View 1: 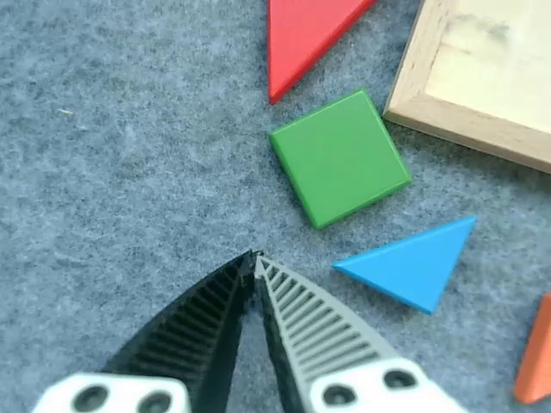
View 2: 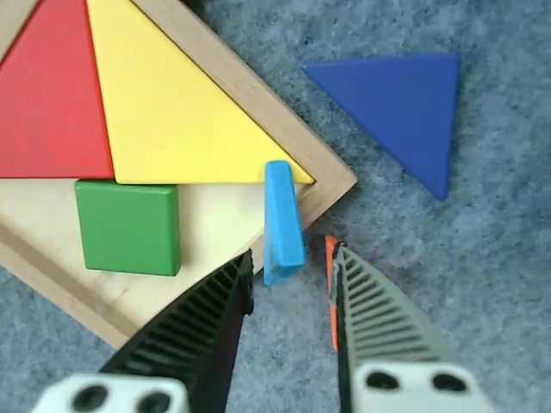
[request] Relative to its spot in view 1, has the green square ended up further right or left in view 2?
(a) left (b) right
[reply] (a)
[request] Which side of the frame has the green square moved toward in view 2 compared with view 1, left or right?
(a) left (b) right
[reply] (a)
